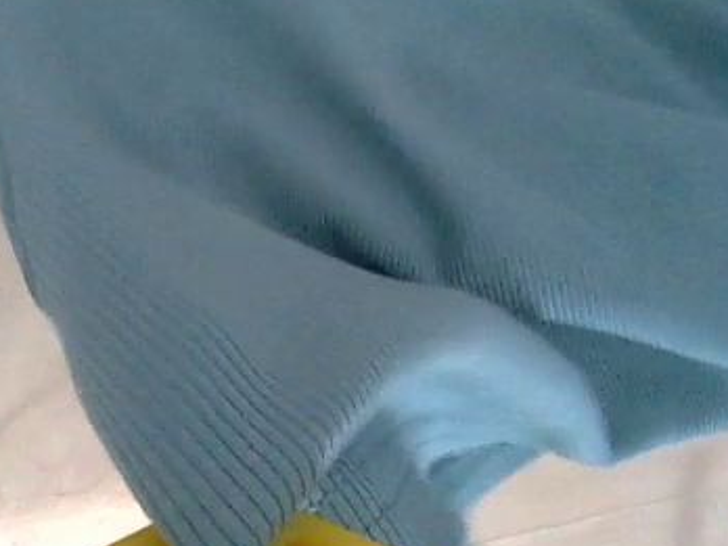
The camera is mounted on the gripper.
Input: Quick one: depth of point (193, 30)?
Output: 256mm
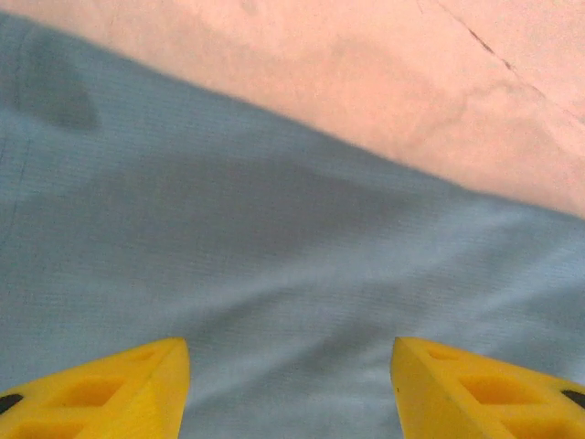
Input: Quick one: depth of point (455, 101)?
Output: 111mm
